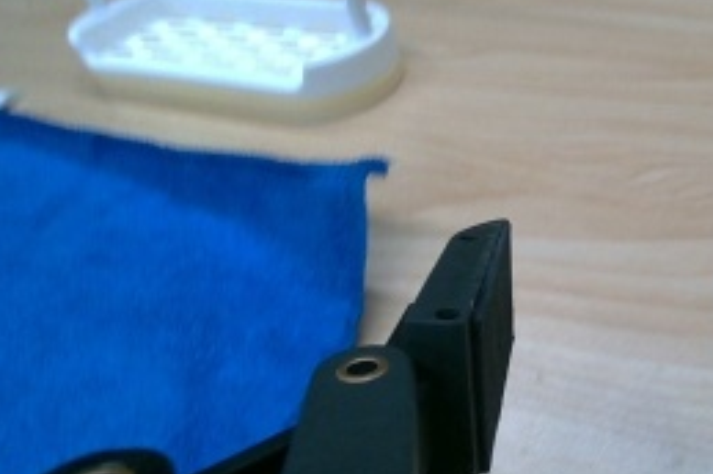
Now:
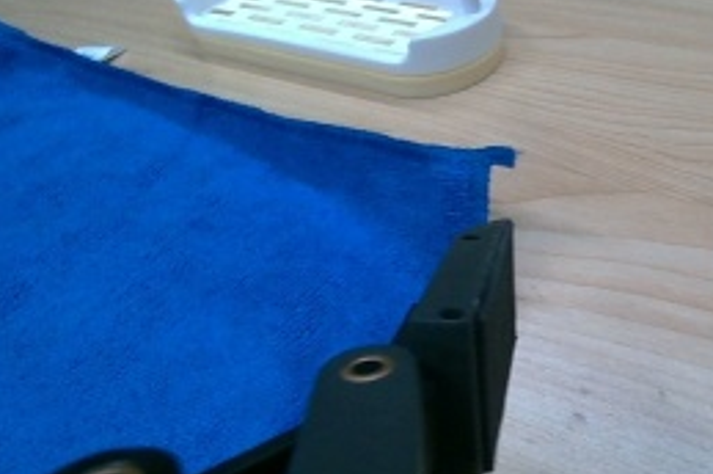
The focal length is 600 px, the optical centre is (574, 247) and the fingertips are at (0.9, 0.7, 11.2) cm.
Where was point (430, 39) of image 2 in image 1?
[324, 64]
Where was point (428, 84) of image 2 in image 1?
[327, 107]
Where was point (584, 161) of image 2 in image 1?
[476, 168]
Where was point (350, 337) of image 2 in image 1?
[246, 353]
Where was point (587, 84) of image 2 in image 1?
[482, 96]
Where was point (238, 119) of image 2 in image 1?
[134, 154]
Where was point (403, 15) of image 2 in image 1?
[301, 45]
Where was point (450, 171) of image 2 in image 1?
[328, 186]
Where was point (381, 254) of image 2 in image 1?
[276, 271]
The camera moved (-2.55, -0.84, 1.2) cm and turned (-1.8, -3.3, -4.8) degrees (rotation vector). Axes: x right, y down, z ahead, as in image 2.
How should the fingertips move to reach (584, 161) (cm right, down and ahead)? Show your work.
Same point in image 1: (476, 168)
Lens distortion: small
With the camera's turn undone = (476, 168) rotated by (1.8, 3.3, 4.8) degrees = (518, 143)
Shift in x = 518 - 584 = -66 px
Pixels from centre = 518 - 574 = -56 px
Depth = (focal length * move right - pixels from centre * move ahead) / shift = (600 * (-2.55) - (-56) * 1.2) / (-66) = (-1530 - (-67.2)) / (-66) = -1462.8 / (-66) = 22.2 cm
Right of the camera = (x - centre x) * depth / focal length = (584 - 574) * 22.2 / 600 = 0.4 cm
Down from the camera = (y - centre y) * depth / focal length = (161 - 247) * 22.2 / 600 = -3.2 cm
From the fingertips = (right, down, depth) - fingertips = (0.4, -3.2, 22.2) - (0.9, 0.7, 11.2) = (-0.5, -3.9, 11.0) cm
Is that point where the fingertips would close? no
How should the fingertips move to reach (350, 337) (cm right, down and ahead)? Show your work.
Same point in image 1: (246, 353)
Lens distortion: small
With the camera's turn undone = (246, 353) rotated by (1.8, 3.3, 4.8) degrees = (284, 305)
Shift in x = 284 - 350 = -66 px
Pixels from centre = 284 - 574 = -290 px
Depth = (focal length * move right - pixels from centre * move ahead) / shift = (600 * (-2.55) - (-290) * 1.2) / (-66) = (-1530 - (-348)) / (-66) = -1182 / (-66) = 17.9 cm
Right of the camera = (x - centre x) * depth / focal length = (350 - 574) * 17.9 / 600 = -6.7 cm
Down from the camera = (y - centre y) * depth / focal length = (337 - 247) * 17.9 / 600 = 2.7 cm
From the fingertips = (right, down, depth) - fingertips = (-6.7, 2.7, 17.9) - (0.9, 0.7, 11.2) = (-7.6, 2.0, 6.7) cm
Is that point where the fingertips would close? no
